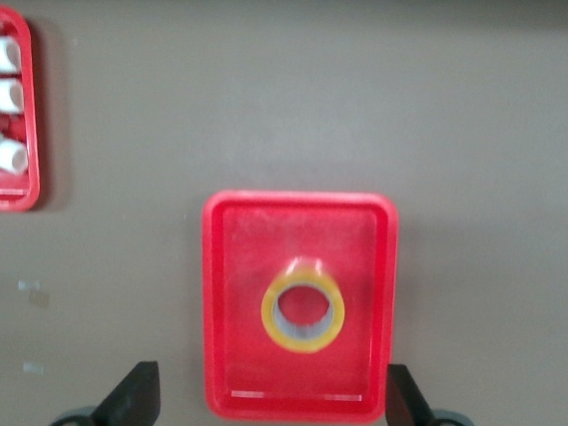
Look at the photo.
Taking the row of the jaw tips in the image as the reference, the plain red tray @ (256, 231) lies above it.
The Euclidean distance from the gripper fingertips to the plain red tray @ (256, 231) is 39.7 centimetres.
